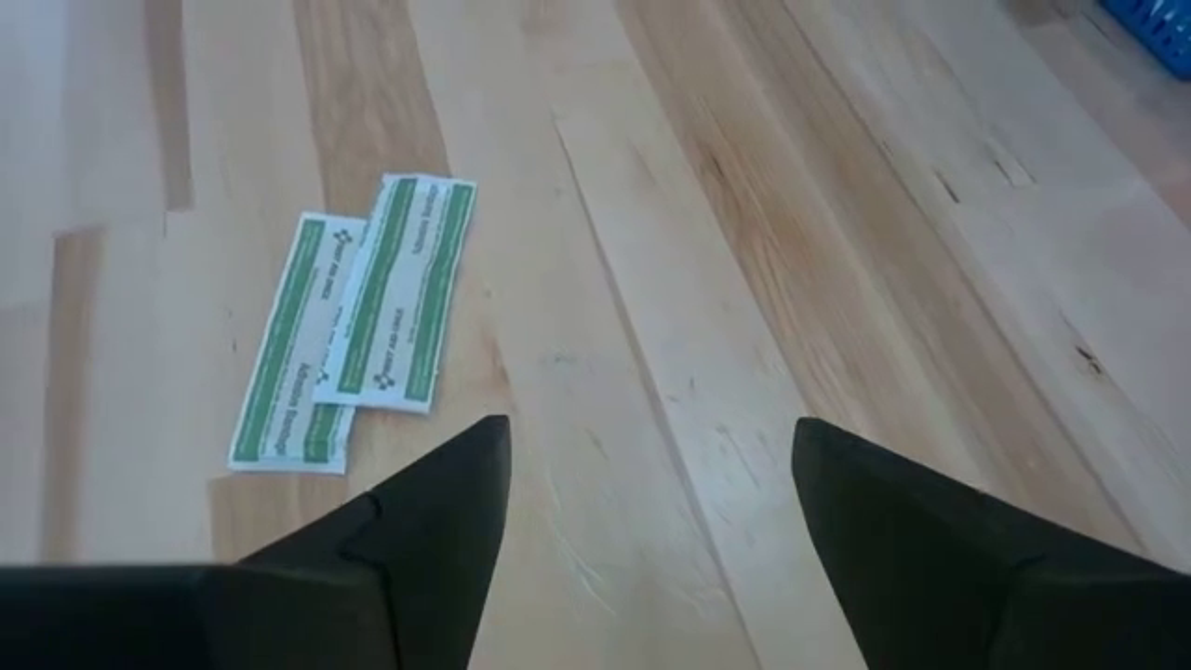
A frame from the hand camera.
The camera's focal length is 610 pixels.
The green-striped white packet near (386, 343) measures 3.5 centimeters across.
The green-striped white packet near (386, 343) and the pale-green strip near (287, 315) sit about 3.5 centimeters from each other.
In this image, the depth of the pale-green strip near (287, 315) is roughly 19.7 centimeters.
